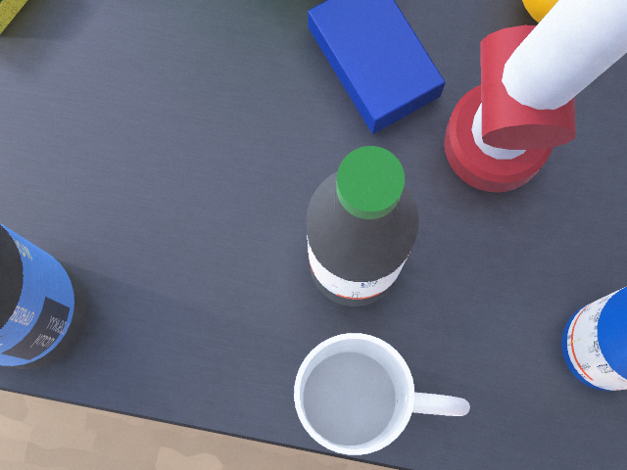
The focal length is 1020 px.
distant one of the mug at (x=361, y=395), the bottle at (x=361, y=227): The mug.
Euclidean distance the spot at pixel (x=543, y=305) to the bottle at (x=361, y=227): 232 mm.
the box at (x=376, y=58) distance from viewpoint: 671 mm.
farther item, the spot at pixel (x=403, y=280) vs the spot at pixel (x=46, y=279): The spot at pixel (x=403, y=280).
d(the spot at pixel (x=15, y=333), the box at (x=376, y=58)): 291 mm.
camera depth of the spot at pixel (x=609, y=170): 688 mm.
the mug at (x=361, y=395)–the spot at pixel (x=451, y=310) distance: 81 mm.
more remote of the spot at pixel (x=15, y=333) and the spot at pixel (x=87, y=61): The spot at pixel (x=87, y=61).
